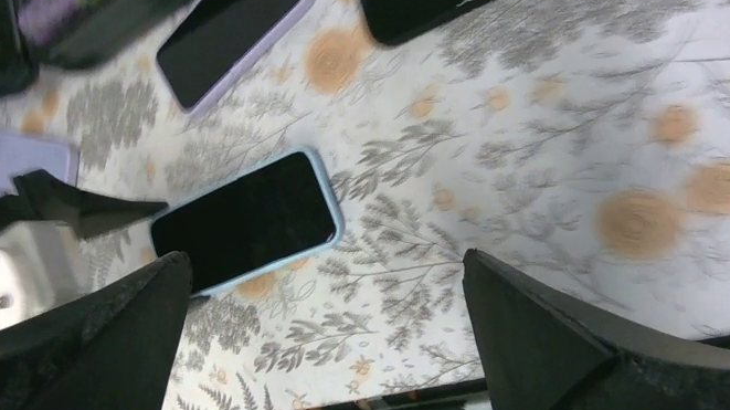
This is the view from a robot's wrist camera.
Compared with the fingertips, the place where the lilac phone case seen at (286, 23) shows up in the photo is higher.
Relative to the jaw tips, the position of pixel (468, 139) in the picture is higher.
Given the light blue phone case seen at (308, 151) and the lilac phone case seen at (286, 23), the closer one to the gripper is the light blue phone case.
